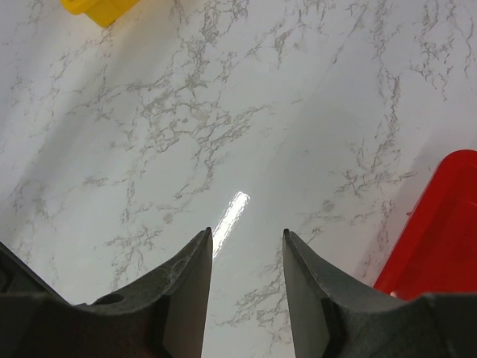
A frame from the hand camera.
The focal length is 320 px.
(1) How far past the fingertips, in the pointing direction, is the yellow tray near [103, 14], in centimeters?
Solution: The yellow tray near [103, 14] is 39.5 centimeters ahead.
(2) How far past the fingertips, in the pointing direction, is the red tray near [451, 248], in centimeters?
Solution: The red tray near [451, 248] is 7.8 centimeters ahead.
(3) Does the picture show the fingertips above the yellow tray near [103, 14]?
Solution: No.
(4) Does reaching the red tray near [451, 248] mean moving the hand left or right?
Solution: The answer is right.
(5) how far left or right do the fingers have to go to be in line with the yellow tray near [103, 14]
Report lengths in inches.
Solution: 7.9 inches to the left.
